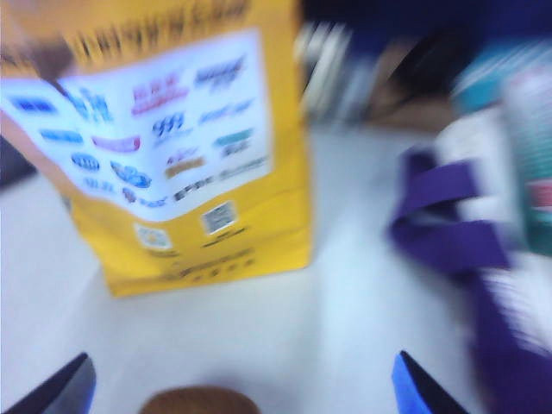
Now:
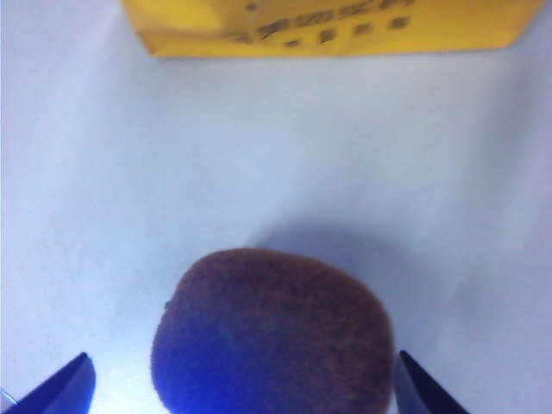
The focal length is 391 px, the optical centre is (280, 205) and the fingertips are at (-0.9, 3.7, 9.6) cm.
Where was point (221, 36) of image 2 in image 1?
[160, 278]
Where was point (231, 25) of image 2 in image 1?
[166, 272]
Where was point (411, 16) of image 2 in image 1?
[256, 258]
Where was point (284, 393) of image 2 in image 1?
out of view
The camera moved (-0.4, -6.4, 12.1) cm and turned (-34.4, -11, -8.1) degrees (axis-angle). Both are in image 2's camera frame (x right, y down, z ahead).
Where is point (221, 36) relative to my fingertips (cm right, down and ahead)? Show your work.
In image 1: (160, 278)
Lens distortion: small
Corrected for the turn = (160, 278) rotated by (34.4, 11, 8.1) degrees = (242, 21)
Disparity in x = 242 - 221 = 21 px
Pixels from centre = 242 - 280 = -38 px
Depth = (focal length · move right - pixels from centre · move ahead) / disparity = (391 · (-0.4) - (-38) · 12.1) / 21 = (-156.4 - (-459.8)) / 21 = 303.4 / 21 = 14.4 cm
Right of the camera = (x - centre x) · depth / focal length = (221 - 280) · 14.4 / 391 = -2.2 cm
Down from the camera = (y - centre y) · depth / focal length = (36 - 205) · 14.4 / 391 = -6.2 cm
From the fingertips = (right, down, depth) - fingertips = (-2.2, -6.2, 14.4) - (-0.9, 3.7, 9.6) = (-1.3, -9.9, 4.8) cm
Would the fingertips close on that exact spot? no
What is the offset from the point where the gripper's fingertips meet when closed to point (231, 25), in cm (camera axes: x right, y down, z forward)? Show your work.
In image 1: (166, 272)
Lens distortion: small, but the parallax is too slight for a reliable depth
Depth by eye ≈ 13.0 cm
Right of the camera = (x - centre x) · depth / focal length = (231 - 280) · 13.0 / 391 = -1.6 cm
Down from the camera = (y - centre y) · depth / focal length = (25 - 205) · 13.0 / 391 = -6.0 cm
From the fingertips = (right, down, depth) - fingertips = (-1.6, -6.0, 13.0) - (-0.9, 3.7, 9.6) = (-0.7, -9.7, 3.4) cm
Would the fingertips close on that exact spot? no
